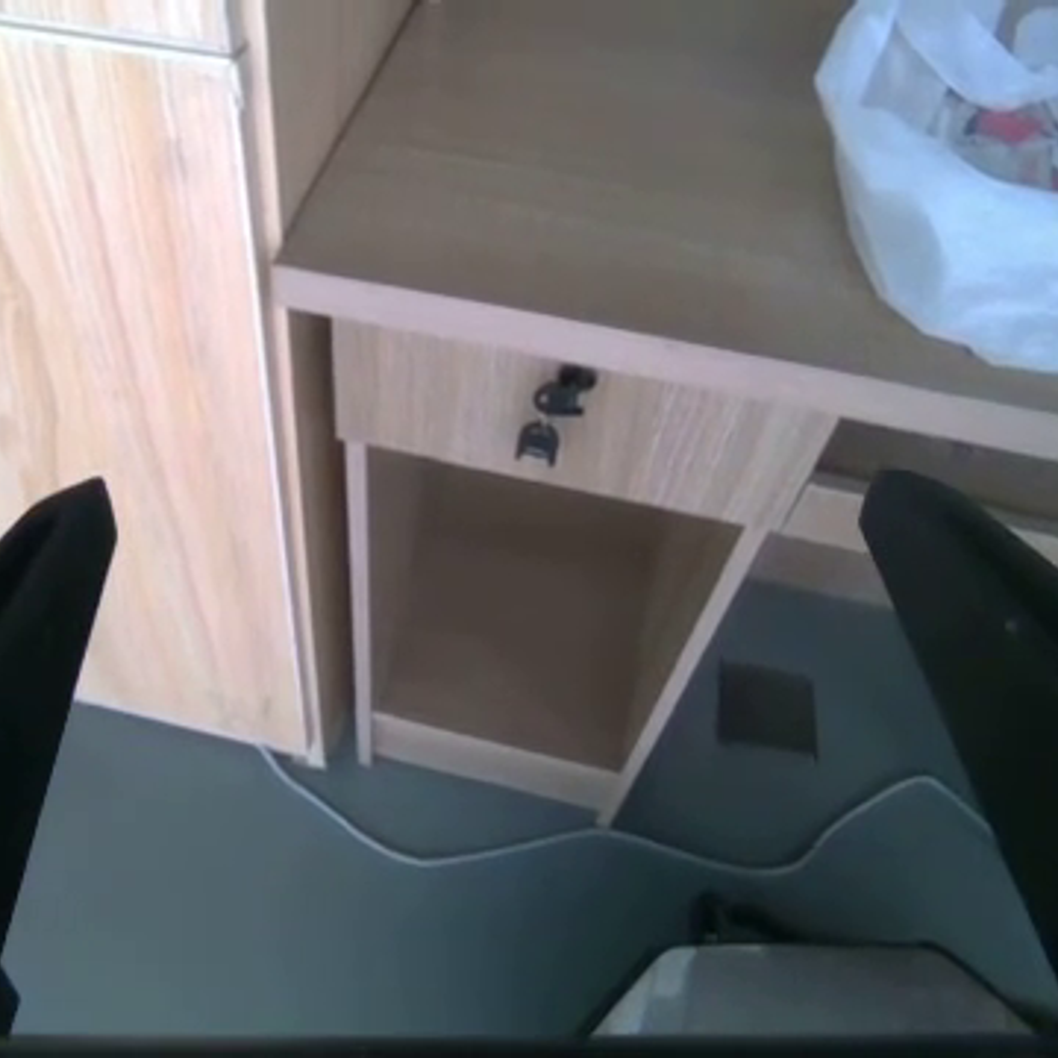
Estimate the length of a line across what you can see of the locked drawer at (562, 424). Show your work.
True span ~ 29.2 cm
Endpoints: (337, 379), (807, 473)
Span in the image = sqrt((807 - 337)**2 + (473 - 379)**2) = 479 px
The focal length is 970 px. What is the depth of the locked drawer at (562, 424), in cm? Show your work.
Depth = focal length * true span / span in the image = 970 * 29.2 / 479 = 59.1 cm
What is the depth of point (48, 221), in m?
0.548
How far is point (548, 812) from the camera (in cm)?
108.8
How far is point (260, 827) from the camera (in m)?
1.076
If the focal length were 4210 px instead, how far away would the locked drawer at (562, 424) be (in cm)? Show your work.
Depth = focal length * true span / span in the image = 4210 * 29.2 / 479 = 256.6 cm
